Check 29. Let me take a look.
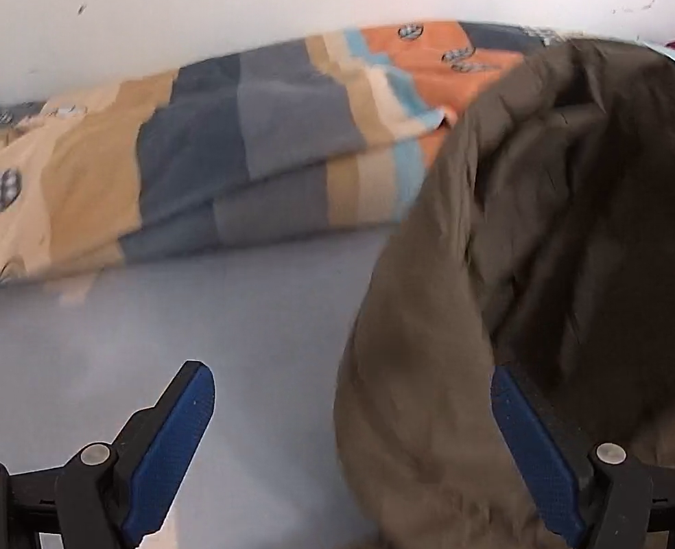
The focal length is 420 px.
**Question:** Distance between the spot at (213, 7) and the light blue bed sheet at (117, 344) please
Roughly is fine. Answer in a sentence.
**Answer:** Measured point to point, the spot at (213, 7) and the light blue bed sheet at (117, 344) are 63 cm apart.

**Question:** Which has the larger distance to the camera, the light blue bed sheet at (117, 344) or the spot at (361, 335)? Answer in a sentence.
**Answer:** Of the light blue bed sheet at (117, 344) and the spot at (361, 335), the one with the larger depth is the light blue bed sheet at (117, 344).

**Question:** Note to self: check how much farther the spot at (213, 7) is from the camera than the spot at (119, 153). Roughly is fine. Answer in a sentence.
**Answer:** The spot at (213, 7) is more remote from the camera than the spot at (119, 153) by 27 cm.

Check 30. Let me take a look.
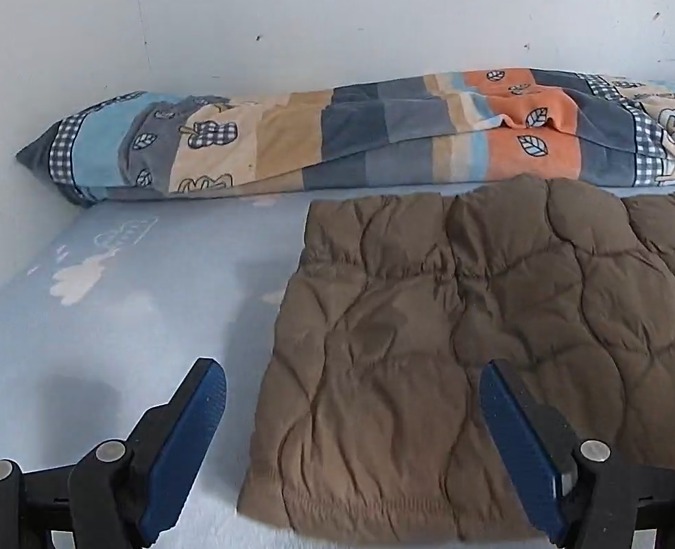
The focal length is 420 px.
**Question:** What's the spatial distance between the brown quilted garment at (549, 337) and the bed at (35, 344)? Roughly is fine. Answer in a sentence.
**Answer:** As the crow flies, the brown quilted garment at (549, 337) to the bed at (35, 344) is 58 cm.

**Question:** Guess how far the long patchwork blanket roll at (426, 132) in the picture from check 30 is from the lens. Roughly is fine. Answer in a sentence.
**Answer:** The distance from the camera to the long patchwork blanket roll at (426, 132) in the picture from check 30 is 67 cm.

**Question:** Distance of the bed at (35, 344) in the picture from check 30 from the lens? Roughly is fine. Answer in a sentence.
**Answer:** From the lens, the bed at (35, 344) in the picture from check 30 is about 45 cm away.

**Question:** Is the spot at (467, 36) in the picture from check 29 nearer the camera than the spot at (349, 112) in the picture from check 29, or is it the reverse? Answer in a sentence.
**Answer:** Between the spot at (349, 112) in the picture from check 29 and the spot at (467, 36) in the picture from check 29, the nearer to the camera turns out to be the spot at (349, 112) in the picture from check 29.

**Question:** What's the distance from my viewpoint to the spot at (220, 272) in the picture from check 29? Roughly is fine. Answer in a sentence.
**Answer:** Seen from the camera, the spot at (220, 272) in the picture from check 29 lies at a depth of 41 cm.

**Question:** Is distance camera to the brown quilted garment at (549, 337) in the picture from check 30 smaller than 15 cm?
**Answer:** no

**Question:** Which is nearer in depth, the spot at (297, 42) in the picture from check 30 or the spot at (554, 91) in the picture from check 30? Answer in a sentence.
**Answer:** When the spot at (297, 42) in the picture from check 30 and the spot at (554, 91) in the picture from check 30 are compared by distance to the camera, the closer is the spot at (554, 91) in the picture from check 30.

